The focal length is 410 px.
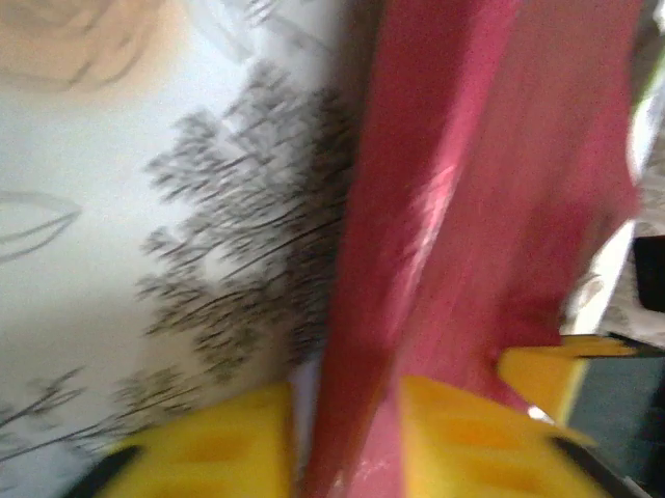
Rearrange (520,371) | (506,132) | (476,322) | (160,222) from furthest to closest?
(520,371), (476,322), (506,132), (160,222)

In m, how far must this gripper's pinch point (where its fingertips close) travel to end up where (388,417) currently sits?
0.049

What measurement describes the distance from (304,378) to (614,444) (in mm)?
171

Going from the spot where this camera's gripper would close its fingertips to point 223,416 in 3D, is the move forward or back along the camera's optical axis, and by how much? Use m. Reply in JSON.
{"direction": "back", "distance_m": 0.020}

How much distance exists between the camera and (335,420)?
0.083 meters

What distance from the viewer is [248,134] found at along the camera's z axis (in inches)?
2.74

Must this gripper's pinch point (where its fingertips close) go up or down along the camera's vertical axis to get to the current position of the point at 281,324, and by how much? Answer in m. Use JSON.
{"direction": "up", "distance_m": 0.018}

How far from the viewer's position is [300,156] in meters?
0.080

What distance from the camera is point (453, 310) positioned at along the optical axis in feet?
0.528

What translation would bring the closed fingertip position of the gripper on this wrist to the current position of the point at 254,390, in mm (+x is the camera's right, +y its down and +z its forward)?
(-20, -3, -5)

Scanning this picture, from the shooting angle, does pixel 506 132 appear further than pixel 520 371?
No

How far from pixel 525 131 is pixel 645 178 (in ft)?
2.078

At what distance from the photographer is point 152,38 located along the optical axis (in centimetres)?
5.4

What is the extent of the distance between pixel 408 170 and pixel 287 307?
0.132ft

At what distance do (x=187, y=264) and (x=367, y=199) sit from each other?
0.114 feet

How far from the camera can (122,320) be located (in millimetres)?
62

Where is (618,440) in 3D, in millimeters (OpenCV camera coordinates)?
(131, 89, 186)

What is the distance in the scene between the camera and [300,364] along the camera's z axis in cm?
9.9

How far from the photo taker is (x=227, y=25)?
0.061 meters

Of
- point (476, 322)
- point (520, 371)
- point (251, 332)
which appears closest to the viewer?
point (251, 332)

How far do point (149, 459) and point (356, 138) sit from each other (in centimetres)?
7.3

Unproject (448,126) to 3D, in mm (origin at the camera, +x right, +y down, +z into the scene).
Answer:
(19, -20, 67)

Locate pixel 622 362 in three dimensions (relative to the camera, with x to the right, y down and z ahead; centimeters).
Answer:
(13.2, 5.2, 18.4)

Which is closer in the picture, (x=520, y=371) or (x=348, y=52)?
(x=348, y=52)

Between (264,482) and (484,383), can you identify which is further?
(484,383)

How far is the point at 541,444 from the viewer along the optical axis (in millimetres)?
62
